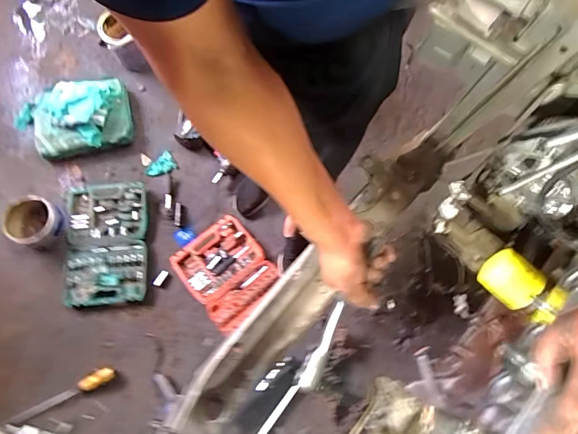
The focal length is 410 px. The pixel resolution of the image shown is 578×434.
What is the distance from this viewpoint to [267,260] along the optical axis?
52.17 inches

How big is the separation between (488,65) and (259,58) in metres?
0.450

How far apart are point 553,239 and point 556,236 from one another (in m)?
0.023

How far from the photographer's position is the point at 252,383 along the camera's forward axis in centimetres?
77.1

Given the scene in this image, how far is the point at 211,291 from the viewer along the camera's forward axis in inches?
50.89

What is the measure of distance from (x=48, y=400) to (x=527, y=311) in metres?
1.235

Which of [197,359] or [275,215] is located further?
[275,215]

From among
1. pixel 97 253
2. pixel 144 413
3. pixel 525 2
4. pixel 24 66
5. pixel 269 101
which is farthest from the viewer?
pixel 24 66

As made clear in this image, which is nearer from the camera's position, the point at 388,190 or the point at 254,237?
the point at 388,190

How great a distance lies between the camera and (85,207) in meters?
1.389

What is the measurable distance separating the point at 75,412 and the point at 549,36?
1.392 metres

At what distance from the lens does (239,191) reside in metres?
1.396

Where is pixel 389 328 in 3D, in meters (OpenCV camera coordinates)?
(0.320, 0.352, 1.289)

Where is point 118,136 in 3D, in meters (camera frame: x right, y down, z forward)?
(-0.594, -0.281, 1.453)

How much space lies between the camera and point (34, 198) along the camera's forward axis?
4.650 ft

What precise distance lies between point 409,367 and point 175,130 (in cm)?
112.2

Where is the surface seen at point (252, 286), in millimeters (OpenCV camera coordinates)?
(-113, 220, 1305)

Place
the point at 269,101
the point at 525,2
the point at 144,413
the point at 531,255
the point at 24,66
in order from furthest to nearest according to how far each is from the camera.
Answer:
the point at 24,66 → the point at 144,413 → the point at 531,255 → the point at 525,2 → the point at 269,101

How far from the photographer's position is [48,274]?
1.395 metres

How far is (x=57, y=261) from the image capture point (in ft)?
4.692

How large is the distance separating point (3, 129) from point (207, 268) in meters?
0.907

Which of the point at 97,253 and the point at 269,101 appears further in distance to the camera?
the point at 97,253

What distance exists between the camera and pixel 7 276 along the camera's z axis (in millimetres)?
1312
